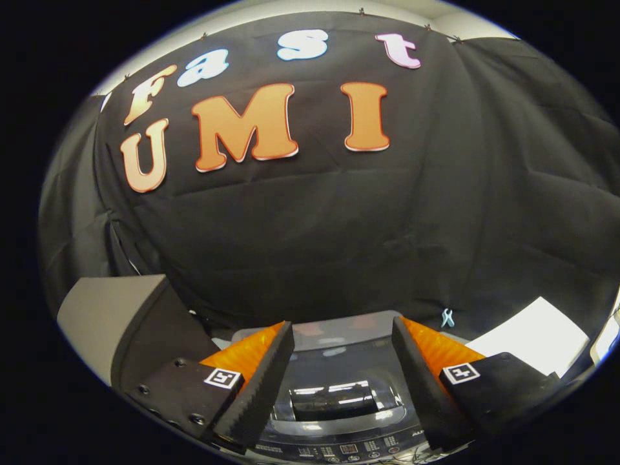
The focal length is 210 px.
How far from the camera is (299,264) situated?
33.14 inches

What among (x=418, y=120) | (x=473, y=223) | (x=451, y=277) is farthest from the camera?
(x=451, y=277)

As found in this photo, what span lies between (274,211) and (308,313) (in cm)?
58.0

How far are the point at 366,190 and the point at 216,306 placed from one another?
0.975 m

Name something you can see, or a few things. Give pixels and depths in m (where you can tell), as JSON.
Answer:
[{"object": "washing machine", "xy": [336, 423]}, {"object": "control panel", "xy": [343, 448]}, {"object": "small pale blue clip", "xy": [447, 318], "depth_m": 0.873}]

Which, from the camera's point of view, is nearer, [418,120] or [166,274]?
[418,120]

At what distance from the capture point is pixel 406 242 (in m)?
0.800

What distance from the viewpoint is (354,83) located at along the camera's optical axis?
22.11 inches

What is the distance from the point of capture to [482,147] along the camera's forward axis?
591 mm

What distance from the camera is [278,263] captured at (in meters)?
0.843

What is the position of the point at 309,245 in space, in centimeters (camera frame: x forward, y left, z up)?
(80.4, 0.2, -5.7)

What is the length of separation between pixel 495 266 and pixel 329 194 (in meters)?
0.838

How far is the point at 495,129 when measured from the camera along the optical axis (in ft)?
1.704

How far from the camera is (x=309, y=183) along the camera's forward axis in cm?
71.3

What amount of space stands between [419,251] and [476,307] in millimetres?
517

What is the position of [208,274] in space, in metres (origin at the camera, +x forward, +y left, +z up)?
(0.882, 0.476, -0.211)

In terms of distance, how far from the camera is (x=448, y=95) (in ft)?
1.765

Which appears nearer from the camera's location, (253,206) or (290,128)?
(290,128)
